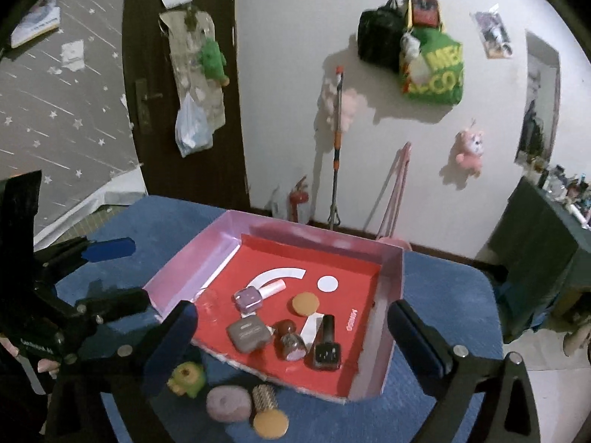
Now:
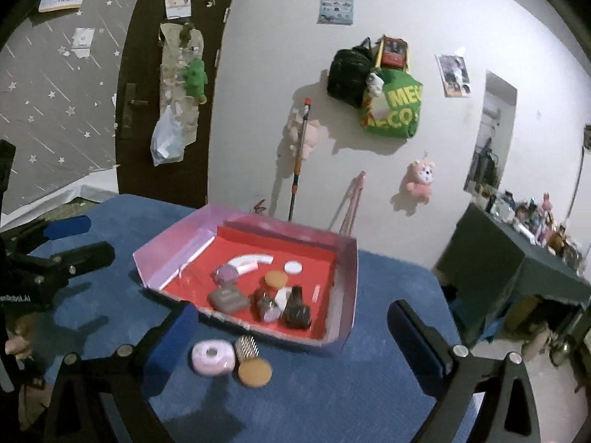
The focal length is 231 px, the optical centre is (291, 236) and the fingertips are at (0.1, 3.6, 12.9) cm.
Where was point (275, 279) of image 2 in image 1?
[305, 305]
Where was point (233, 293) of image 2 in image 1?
[253, 327]
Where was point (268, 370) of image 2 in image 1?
[285, 423]
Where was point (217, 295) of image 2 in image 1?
[236, 330]
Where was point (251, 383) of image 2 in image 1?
[266, 435]
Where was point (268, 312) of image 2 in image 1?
[291, 354]
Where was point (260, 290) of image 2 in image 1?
[286, 321]
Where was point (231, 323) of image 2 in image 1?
[246, 372]
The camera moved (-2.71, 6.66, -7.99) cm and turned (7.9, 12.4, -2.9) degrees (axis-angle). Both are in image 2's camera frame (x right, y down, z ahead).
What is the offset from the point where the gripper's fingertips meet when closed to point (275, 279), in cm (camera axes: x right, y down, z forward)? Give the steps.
In image 1: (305, 305)
Lens distortion: small
Corrected for the turn = (305, 305) rotated by (-7.9, -12.4, 2.9) degrees = (249, 342)
Parallax in y = 342 - 279 = 63 px
Pixels from centre = 342 - 236 = 106 px
Depth = (focal length * move down - pixels from centre * move ahead) / parallax = (231 * 6.66 - 106 * (-7.99)) / 63 = (1538.46 - (-846.94)) / 63 = 2385.4 / 63 = 37.9 cm
Right of the camera = (x - centre x) * depth / focal length = (275 - 291) * 37.9 / 231 = -2.6 cm
Down from the camera = (y - centre y) * depth / focal length = (279 - 236) * 37.9 / 231 = 7.1 cm
Offset = (right, down, depth) - fingertips = (-2.6, 7.1, 37.9) - (0.1, 3.6, 12.9) = (-2.7, 3.5, 25.0) cm
Between the fingers? no
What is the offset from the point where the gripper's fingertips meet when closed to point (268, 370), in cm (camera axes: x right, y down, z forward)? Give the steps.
In image 1: (285, 423)
Lens distortion: too large to triangulate
Depth by eye ≈ 22.8 cm
Right of the camera ≈ -2.6 cm
Down from the camera ≈ 15.2 cm
Offset = (right, down, depth) - fingertips = (-2.6, 15.2, 22.8) - (0.1, 3.6, 12.9) = (-2.7, 11.6, 9.9) cm
Between the fingers? no
